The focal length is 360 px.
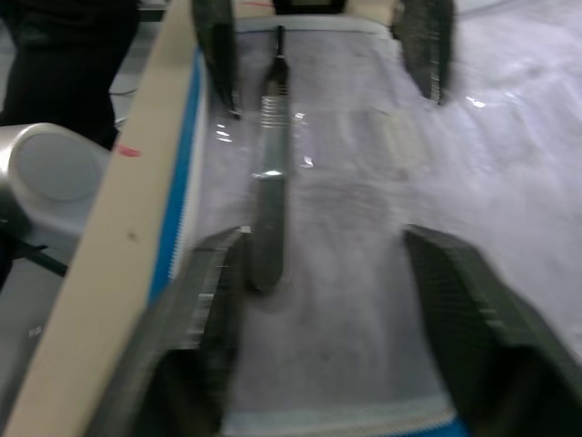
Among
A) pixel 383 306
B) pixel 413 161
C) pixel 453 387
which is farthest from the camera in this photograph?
pixel 413 161

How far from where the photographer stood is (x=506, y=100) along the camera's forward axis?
130 millimetres

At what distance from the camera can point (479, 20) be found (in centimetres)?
15.2

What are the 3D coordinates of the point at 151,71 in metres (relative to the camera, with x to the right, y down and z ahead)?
(-0.063, -0.064, 0.158)

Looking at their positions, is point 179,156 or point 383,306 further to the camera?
point 179,156

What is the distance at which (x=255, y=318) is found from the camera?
0.095 meters

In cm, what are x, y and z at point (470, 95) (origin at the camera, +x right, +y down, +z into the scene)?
(6.8, -4.5, 13.4)

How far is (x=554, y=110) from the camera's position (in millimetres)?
124

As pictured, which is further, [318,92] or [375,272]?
[318,92]

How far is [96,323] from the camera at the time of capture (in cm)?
10.0

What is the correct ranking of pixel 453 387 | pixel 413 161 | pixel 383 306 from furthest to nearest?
pixel 413 161 → pixel 383 306 → pixel 453 387

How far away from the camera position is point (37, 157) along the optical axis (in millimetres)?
254

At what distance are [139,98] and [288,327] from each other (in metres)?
0.114

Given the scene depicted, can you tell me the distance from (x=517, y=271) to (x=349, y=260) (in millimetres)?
48

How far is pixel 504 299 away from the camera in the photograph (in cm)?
6.2

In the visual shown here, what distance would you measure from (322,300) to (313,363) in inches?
0.65

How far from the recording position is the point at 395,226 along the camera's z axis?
10.9 centimetres

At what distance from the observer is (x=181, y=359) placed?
0.056 metres

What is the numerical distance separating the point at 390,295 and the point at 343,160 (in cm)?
4.9

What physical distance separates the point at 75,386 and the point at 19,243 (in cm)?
21.2

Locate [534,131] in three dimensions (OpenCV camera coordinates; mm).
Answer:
(84, -29, 122)

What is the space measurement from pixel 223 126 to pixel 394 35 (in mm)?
90

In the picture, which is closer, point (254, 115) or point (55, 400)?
point (55, 400)
